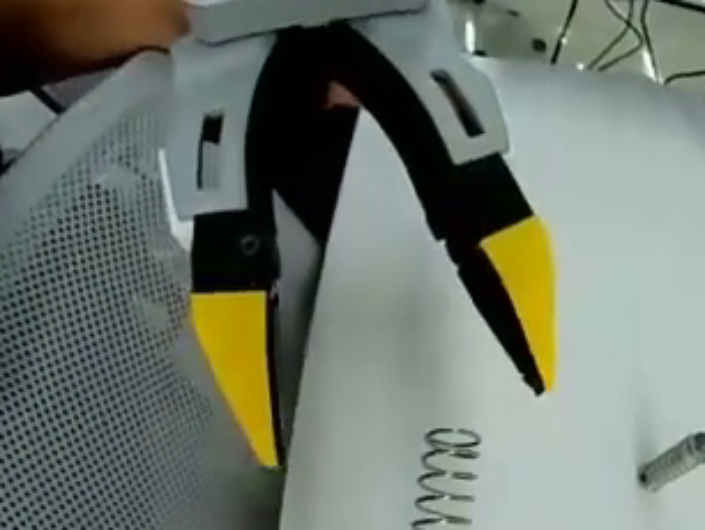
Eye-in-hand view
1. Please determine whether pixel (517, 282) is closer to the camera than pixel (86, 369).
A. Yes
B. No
A
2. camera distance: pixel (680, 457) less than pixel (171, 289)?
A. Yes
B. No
A
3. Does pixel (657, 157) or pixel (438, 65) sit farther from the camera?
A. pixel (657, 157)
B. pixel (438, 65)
A
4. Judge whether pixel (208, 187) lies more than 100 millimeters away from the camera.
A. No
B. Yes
B
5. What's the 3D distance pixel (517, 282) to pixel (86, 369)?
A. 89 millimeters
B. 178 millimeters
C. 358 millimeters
B
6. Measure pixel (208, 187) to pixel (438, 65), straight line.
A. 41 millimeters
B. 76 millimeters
B
